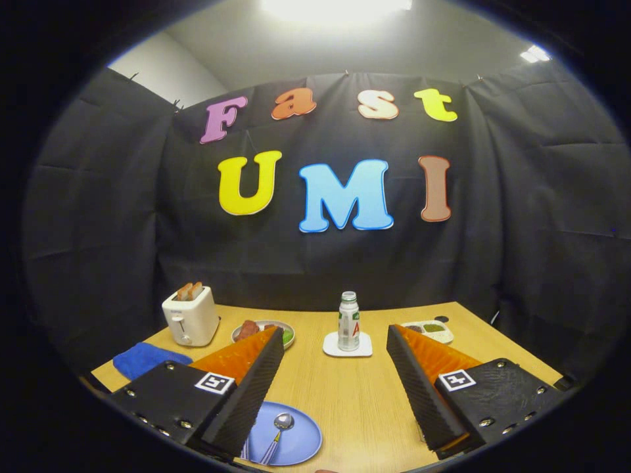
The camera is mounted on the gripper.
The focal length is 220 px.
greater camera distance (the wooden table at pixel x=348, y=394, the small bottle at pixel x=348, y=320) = The small bottle
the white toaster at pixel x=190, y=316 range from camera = 501 millimetres
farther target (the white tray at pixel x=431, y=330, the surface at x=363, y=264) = The surface at x=363, y=264
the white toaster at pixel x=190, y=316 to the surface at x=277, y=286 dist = 402 millimetres
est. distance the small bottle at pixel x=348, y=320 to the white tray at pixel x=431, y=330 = 288 millimetres
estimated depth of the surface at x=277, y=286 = 845 millimetres
